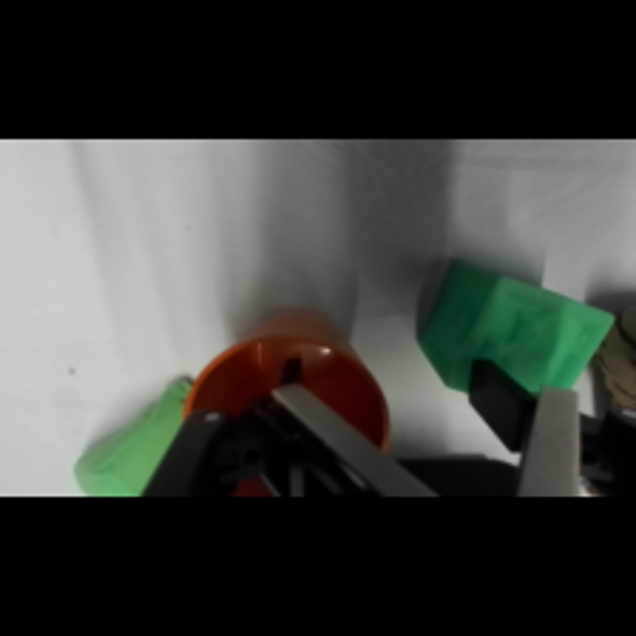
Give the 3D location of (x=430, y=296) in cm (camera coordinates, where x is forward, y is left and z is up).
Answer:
(19.7, -6.4, 1.5)

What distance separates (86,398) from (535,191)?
287 mm

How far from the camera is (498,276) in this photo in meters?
0.148

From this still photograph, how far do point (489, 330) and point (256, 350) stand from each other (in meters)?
0.122

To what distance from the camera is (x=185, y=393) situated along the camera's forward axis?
0.203 m

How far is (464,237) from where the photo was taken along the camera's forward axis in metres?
0.189

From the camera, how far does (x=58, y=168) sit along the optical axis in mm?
179

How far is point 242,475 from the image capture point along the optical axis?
0.103 m

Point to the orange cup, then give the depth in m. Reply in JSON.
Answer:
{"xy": [339, 384], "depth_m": 0.185}

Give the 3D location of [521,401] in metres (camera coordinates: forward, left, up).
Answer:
(0.114, -0.067, -0.026)

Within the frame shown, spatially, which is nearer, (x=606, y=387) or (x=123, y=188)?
(x=123, y=188)

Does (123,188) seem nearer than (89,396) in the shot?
Yes

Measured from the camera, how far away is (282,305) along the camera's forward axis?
198 mm

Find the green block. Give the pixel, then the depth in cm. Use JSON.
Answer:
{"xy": [515, 330], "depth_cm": 15.2}

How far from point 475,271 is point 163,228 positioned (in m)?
0.164

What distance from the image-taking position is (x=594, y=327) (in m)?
0.151

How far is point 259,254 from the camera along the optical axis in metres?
0.190

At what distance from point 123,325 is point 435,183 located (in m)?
0.193
